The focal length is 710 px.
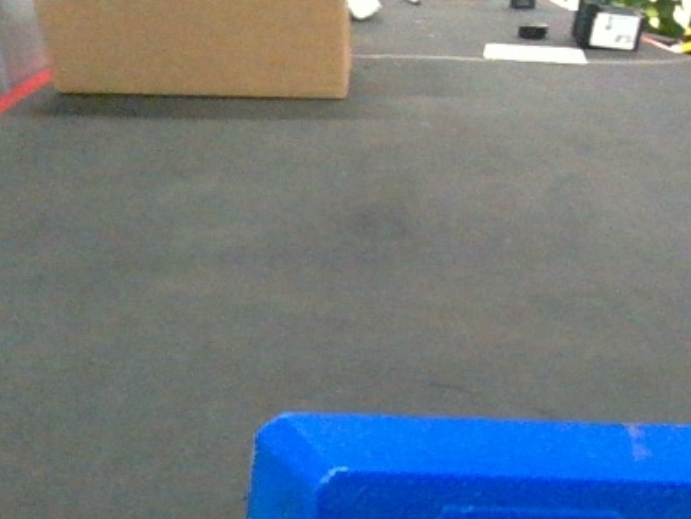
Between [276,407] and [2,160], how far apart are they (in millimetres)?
620

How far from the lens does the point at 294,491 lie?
6.0cm

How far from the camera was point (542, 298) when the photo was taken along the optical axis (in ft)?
1.930

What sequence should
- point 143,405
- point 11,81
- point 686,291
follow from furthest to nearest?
point 11,81, point 686,291, point 143,405

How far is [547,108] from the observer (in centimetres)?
115.9

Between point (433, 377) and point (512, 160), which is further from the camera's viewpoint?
point (512, 160)

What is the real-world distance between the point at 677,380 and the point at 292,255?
0.349m

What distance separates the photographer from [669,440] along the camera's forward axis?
2.56 inches

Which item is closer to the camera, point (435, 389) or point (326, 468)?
point (326, 468)

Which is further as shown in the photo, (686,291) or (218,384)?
(686,291)

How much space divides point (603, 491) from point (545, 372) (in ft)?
1.474

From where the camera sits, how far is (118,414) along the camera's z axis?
459 mm

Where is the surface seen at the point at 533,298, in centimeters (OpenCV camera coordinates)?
(15.8, 3.3, 58.8)

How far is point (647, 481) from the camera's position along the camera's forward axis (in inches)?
2.36

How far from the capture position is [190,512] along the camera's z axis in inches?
14.99

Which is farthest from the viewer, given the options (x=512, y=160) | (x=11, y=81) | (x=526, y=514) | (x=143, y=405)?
(x=11, y=81)

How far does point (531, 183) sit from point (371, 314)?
0.367 meters

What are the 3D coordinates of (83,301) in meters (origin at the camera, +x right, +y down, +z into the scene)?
(-0.211, 0.035, 0.592)

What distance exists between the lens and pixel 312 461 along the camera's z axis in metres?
0.061

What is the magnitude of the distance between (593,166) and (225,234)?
48.7 centimetres

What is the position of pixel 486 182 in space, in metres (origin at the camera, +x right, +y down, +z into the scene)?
(0.168, -0.091, 0.847)

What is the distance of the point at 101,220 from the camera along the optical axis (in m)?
0.740

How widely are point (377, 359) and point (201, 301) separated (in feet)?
0.544
